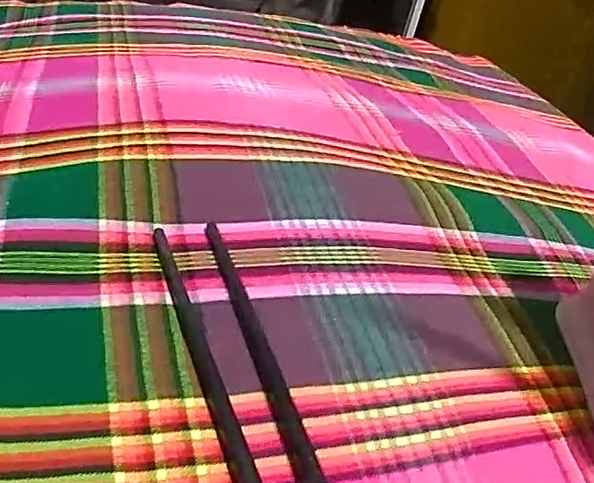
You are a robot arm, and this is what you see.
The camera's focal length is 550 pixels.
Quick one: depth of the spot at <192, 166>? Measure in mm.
It's about 226 mm away.

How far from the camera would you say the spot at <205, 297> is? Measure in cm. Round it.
The spot at <205, 297> sits about 17 cm away.

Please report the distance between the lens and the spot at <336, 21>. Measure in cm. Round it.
Its depth is about 158 cm.

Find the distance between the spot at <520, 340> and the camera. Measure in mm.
Looks like 200 mm.

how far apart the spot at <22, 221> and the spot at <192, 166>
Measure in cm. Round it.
I get 7 cm.

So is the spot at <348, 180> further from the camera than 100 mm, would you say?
Yes

